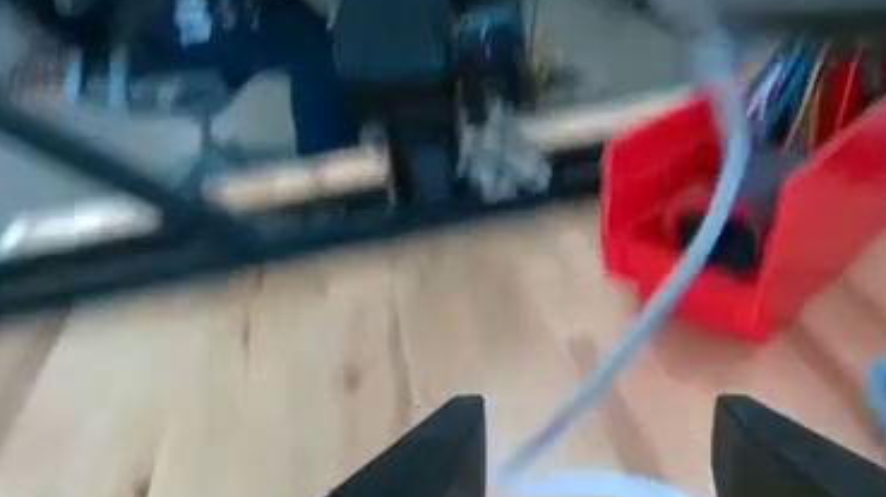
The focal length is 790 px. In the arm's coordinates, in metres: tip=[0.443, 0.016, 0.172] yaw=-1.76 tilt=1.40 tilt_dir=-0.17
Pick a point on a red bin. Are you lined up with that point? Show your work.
Red bin: pixel (875, 166)
Spot straight below the gripper: below the image
Error right in the image ≈ 0.162 m
Error up in the image ≈ 0.318 m
Image right, in the arm's axes = (cos(yaw), sin(yaw)) = (cos(-1.76), sin(-1.76)) = (-0.188, -0.982)
Image up, in the arm's axes = (-sin(yaw), cos(yaw)) = (0.982, -0.188)
Move = error right * image right + error up * image up = 0.162 * (-0.188, -0.982) + 0.318 * (0.982, -0.188) = (0.282, -0.219) m
New position = tip + move = (0.443, 0.016) + (0.282, -0.219) = (0.725, -0.203) m
Length of the move = sqrt(0.282^2 + (-0.219)^2) = 0.357 m
Lined up (within 0.02 m)? 0.357 >= 0.02, so no
